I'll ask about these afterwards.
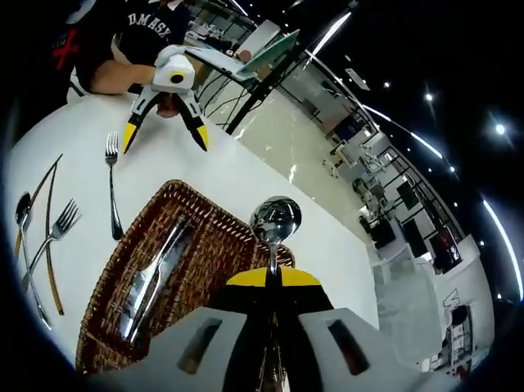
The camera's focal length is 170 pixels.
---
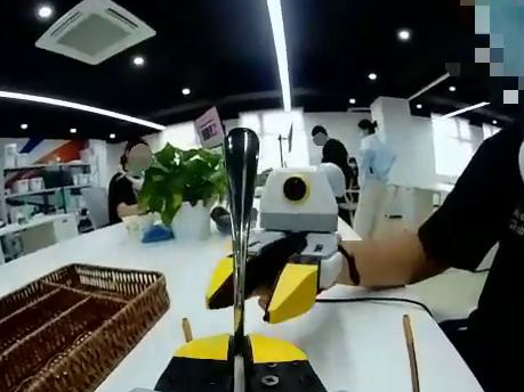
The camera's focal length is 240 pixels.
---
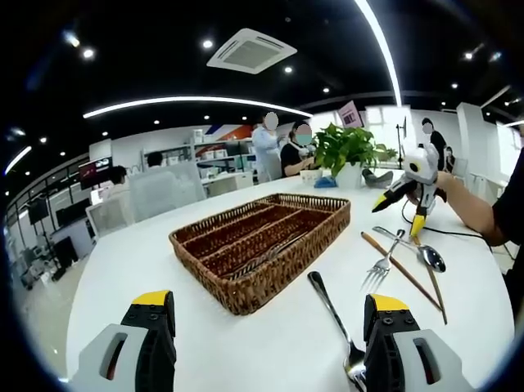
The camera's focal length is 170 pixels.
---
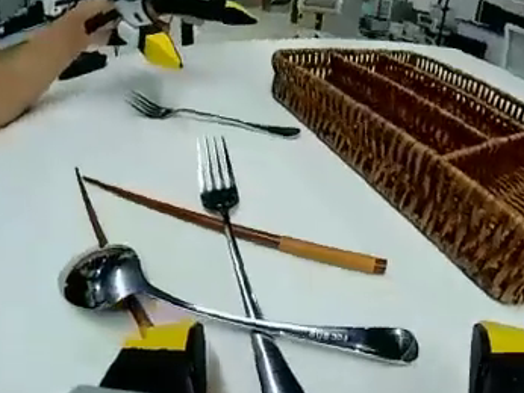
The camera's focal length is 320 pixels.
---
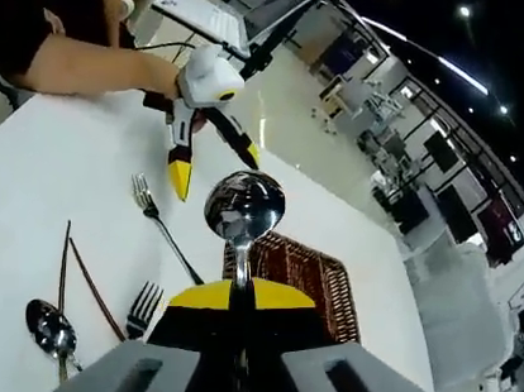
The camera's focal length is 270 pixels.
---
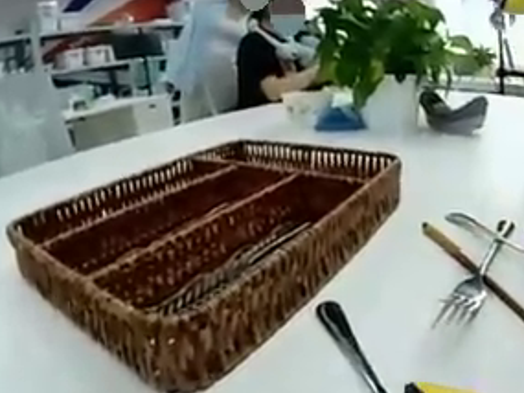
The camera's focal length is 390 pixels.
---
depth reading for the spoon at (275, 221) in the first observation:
133mm
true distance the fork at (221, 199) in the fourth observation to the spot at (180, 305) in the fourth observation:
82mm
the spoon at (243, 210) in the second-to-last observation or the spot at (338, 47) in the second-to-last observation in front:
the spoon at (243, 210) in the second-to-last observation
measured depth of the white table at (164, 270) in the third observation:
276mm
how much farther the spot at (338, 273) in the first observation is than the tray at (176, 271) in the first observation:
265mm
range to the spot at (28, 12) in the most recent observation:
4156mm
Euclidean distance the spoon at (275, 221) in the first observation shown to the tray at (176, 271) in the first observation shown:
166mm
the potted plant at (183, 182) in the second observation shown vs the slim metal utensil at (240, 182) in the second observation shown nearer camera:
the slim metal utensil
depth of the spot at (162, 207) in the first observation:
229mm
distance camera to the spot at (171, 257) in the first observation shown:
195mm
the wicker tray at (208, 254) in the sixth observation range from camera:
301mm
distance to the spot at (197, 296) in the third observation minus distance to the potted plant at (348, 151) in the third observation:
-450mm
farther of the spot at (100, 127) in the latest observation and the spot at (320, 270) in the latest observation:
the spot at (100, 127) in the latest observation
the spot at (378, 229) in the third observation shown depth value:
323mm
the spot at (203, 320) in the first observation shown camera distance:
47mm
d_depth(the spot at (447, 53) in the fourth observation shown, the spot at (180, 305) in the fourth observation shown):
586mm
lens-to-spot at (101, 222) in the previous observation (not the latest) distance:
286mm
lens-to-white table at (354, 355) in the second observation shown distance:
201mm
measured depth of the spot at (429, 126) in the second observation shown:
3786mm
